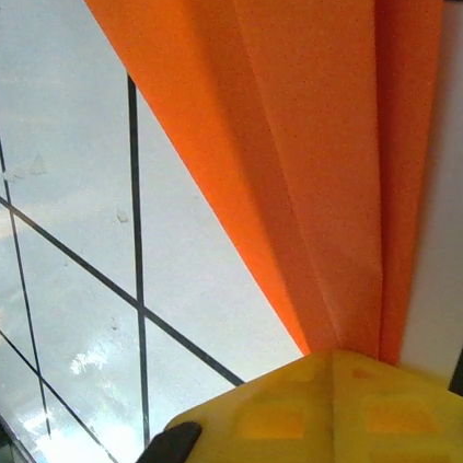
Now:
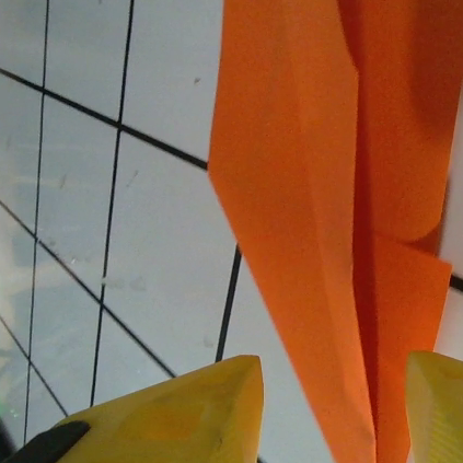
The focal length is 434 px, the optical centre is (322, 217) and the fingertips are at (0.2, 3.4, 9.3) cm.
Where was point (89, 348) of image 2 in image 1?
[11, 261]
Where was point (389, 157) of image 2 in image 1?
out of view
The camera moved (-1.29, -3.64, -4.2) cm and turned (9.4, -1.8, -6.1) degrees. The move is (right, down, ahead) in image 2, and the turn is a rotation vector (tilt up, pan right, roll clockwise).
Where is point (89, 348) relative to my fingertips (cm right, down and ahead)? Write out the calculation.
Same point in image 1: (11, 261)
Lens distortion: small
Without the rotation = (11, 261) rotated by (-9.4, 1.8, 6.1) degrees = (17, 300)
Parallax in x = 17 - 89 = -72 px
Pixels from centre = 17 - 322 = -305 px
Depth = (focal length * move right - pixels from centre * move ahead) / parallax = (434 * (-1.29) - (-305) * (-4.2)) / (-72) = (-559.86 - 1281) / (-72) = -1840.86 / (-72) = 25.6 cm
Right of the camera: about -13.9 cm
Down from the camera: about 7.9 cm
Offset = (right, down, depth) - fingertips = (-13.9, 7.9, 25.6) - (0.2, 3.4, 9.3) = (-14.1, 4.5, 16.3) cm
Between the fingers? no
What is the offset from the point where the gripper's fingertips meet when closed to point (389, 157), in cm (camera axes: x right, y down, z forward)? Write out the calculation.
Same point in image 1: out of view, so can't triangulate
Depth by eye: about 11.9 cm
Right of the camera = (x - centre x) * depth / focal length = (389 - 322) * 11.9 / 434 = 1.8 cm
Down from the camera = (y - centre y) * depth / focal length = (157 - 217) * 11.9 / 434 = -1.6 cm
Offset = (right, down, depth) - fingertips = (1.8, -1.6, 11.9) - (0.2, 3.4, 9.3) = (1.6, -5.0, 2.6) cm
Between the fingers? no
